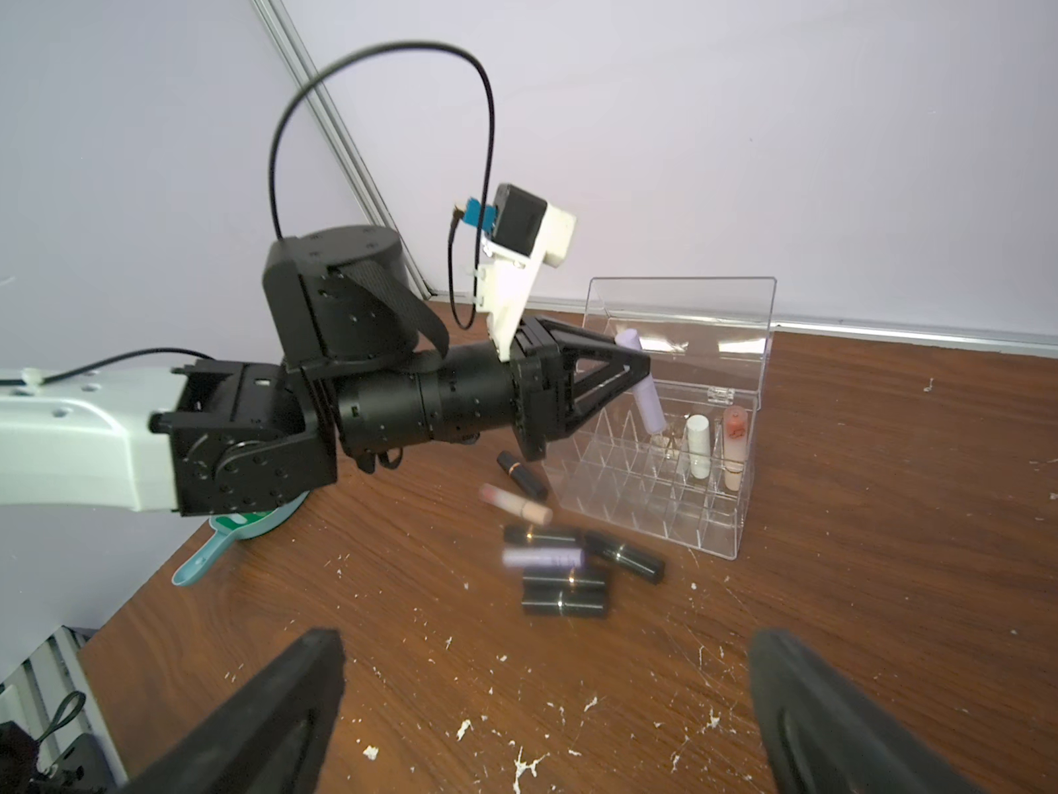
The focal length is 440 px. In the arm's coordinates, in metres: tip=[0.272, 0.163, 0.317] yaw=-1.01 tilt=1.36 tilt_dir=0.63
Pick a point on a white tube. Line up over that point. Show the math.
White tube: pixel (698, 446)
Spot straight below the gripper: below the image
Offset right in the image: about 0.092 m
Offset up in the image: about 0.253 m
Image right, in the arm's axes = (cos(yaw), sin(yaw)) = (cos(-1.01), sin(-1.01)) = (0.532, -0.847)
Image up, in the arm's axes = (-sin(yaw), cos(yaw)) = (0.847, 0.532)
Move = offset right * image right + offset up * image up = 0.092 * (0.532, -0.847) + 0.253 * (0.847, 0.532) = (0.263, 0.057) m
New position = tip + move = (0.272, 0.163) + (0.263, 0.057) = (0.535, 0.220) m
Distance to move = sqrt(0.263^2 + 0.057^2) = 0.269 m
Already lined up (within 0.02 m)? 0.269 >= 0.02, so no
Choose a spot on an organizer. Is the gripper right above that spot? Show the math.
Organizer: pixel (715, 525)
Spot straight below the gripper: below the image
Offset right in the image: about 0.092 m
Offset up in the image: about 0.207 m
Image right, in the arm's axes = (cos(yaw), sin(yaw)) = (cos(-1.01), sin(-1.01)) = (0.532, -0.847)
Image up, in the arm's axes = (-sin(yaw), cos(yaw)) = (0.847, 0.532)
Move = offset right * image right + offset up * image up = 0.092 * (0.532, -0.847) + 0.207 * (0.847, 0.532) = (0.224, 0.032) m
New position = tip + move = (0.272, 0.163) + (0.224, 0.032) = (0.496, 0.195) m
Distance to move = sqrt(0.224^2 + 0.032^2) = 0.226 m
Lined up (within 0.02 m)? 0.226 >= 0.02, so no
